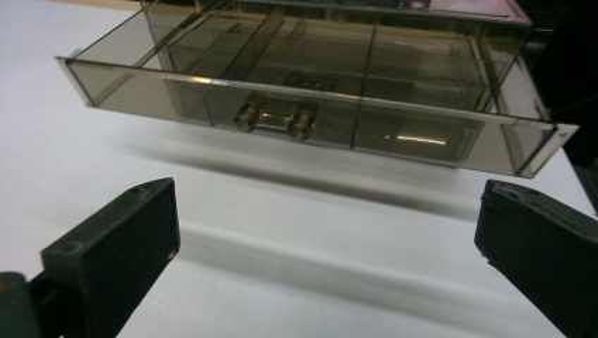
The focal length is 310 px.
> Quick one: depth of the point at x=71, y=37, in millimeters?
397 mm
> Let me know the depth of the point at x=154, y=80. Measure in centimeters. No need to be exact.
14 cm
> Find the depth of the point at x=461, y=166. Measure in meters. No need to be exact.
0.14 m
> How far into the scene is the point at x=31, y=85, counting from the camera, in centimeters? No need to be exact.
31 cm
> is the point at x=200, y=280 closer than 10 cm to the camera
No
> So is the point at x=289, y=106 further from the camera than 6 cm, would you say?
Yes
